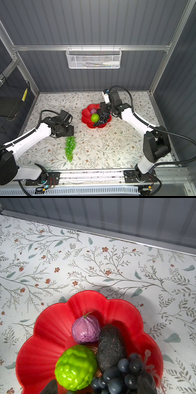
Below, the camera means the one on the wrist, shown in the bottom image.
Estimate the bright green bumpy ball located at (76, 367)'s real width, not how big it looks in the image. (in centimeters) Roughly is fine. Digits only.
6

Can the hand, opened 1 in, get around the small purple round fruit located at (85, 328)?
no

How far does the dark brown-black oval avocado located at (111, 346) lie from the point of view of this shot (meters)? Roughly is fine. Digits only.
0.24

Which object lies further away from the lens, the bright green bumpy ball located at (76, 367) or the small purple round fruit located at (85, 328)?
small purple round fruit

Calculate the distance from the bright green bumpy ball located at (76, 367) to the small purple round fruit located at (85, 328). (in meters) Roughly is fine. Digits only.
0.07

